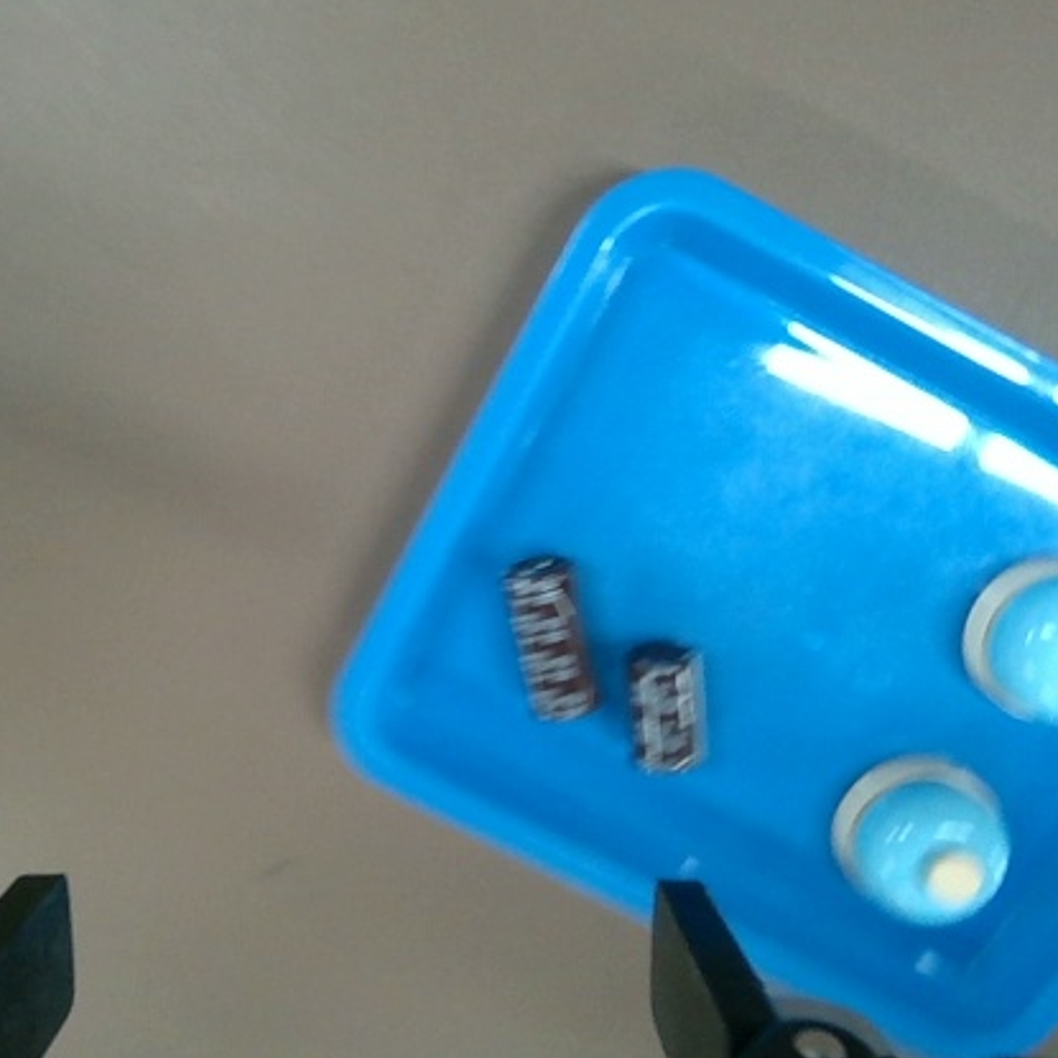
1. What size is the dark brown cylindrical electrolytic capacitor near 549,630 along its longest edge? A rough figure will do. Say it as you would aloud.
Six centimetres.
2. narrower than 1.2 centimetres, the dark brown cylindrical electrolytic capacitor near 549,630?
No.
